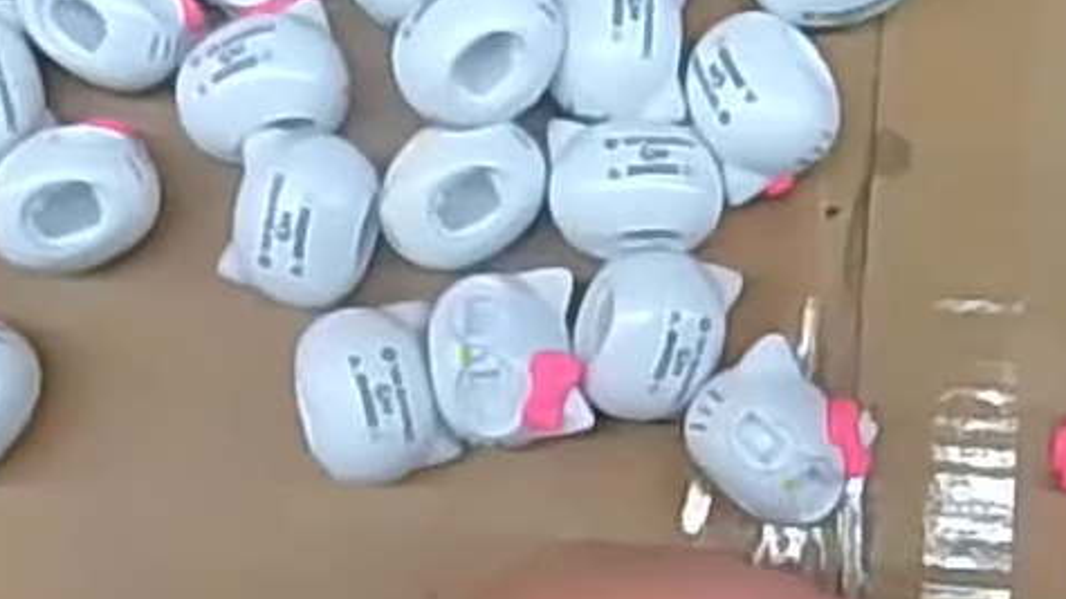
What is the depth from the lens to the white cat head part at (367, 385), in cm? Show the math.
Edge pixels: (377, 309), (377, 485)
Actual size across the view ≈ 2.6 cm
Apparent size = 485 − 309 = 176 px
Focal length ≈ 1630 px
Distance = focal length × actual size ÷ apparent size = 1630 × 2.6 ÷ 176 = 24.1 cm
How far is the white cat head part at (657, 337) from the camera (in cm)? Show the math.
Edge pixels: (657, 250), (657, 424)
Actual size across the view ≈ 2.6 cm
Apparent size = 424 − 250 = 174 px
Distance = focal length × actual size ÷ apparent size = 1630 × 2.6 ÷ 174 = 24.4 cm
